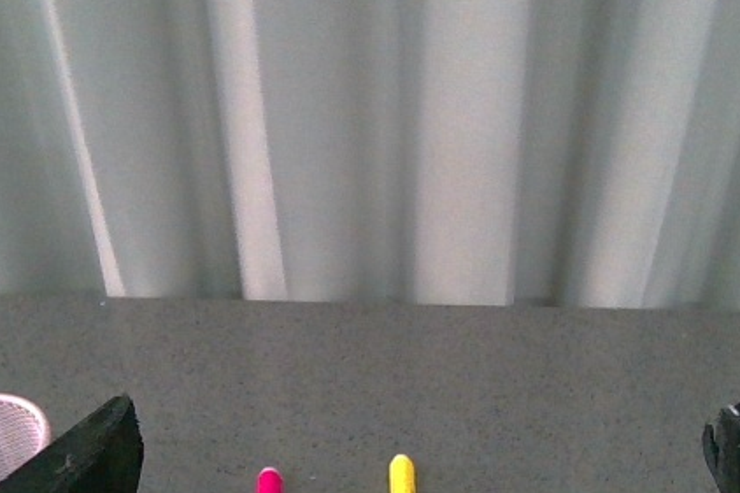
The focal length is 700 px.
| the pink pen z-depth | 44.9 centimeters |
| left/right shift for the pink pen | 6.5 centimeters left |
